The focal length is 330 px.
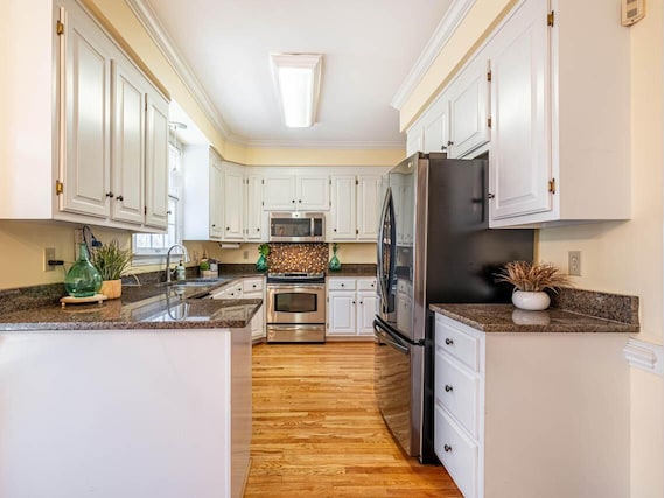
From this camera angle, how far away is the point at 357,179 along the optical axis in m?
4.55

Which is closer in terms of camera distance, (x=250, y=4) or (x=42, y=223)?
(x=42, y=223)

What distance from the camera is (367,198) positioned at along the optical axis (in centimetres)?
455

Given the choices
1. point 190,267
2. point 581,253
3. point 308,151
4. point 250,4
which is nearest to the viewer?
point 581,253

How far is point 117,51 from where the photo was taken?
168 centimetres

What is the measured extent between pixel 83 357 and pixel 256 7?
2.08 m

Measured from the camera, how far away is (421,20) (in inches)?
83.7

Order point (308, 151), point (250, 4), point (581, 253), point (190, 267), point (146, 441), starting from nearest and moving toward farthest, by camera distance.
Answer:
1. point (146, 441)
2. point (581, 253)
3. point (250, 4)
4. point (190, 267)
5. point (308, 151)

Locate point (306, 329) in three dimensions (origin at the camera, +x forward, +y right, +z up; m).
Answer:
(4.16, -0.34, -1.02)

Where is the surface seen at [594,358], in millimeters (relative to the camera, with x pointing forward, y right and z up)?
(1373, 1050, -440)

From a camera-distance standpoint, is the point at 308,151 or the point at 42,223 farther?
the point at 308,151

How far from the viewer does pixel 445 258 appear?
6.03ft

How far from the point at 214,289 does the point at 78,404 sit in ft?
4.99

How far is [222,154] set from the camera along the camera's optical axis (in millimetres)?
4018

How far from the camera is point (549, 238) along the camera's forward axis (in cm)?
181

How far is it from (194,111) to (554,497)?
3.52 metres

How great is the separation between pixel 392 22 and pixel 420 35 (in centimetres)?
26

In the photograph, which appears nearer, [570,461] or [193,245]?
[570,461]

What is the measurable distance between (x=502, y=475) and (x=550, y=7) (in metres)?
1.91

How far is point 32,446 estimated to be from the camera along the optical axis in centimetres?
119

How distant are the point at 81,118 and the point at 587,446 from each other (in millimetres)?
2507

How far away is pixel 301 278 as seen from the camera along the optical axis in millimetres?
4224

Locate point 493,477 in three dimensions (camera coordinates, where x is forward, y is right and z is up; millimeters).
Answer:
(1352, 641, -917)
